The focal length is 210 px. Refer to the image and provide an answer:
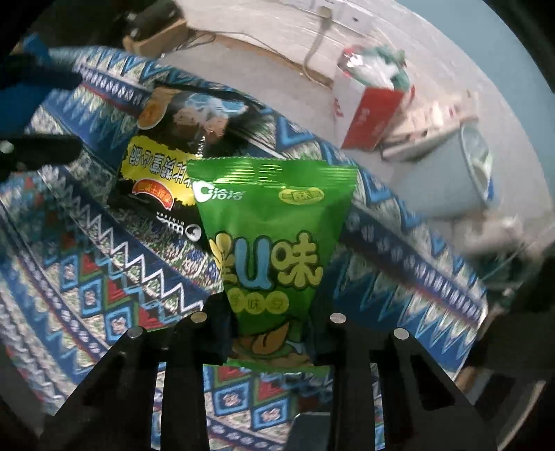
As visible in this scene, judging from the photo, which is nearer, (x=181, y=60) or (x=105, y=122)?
(x=105, y=122)

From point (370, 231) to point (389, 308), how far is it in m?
0.06

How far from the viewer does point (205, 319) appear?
0.08m

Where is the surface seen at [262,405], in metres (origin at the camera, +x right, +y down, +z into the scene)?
(-0.005, 0.138, 0.121)

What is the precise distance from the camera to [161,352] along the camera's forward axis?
61 millimetres

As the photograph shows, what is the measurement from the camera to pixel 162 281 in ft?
0.43

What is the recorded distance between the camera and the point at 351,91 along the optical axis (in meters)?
0.37

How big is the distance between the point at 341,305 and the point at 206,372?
0.11 meters

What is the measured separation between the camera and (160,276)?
131 millimetres

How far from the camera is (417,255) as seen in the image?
0.13 metres

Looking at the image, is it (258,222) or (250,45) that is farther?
(250,45)

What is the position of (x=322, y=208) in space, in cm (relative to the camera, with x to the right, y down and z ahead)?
(1.8, -0.6, 7.3)

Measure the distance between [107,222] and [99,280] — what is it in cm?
4.6

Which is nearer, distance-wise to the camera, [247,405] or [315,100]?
[247,405]

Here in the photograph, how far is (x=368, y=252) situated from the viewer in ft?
0.43

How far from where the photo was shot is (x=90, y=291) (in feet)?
0.40

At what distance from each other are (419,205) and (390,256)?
1.864 ft
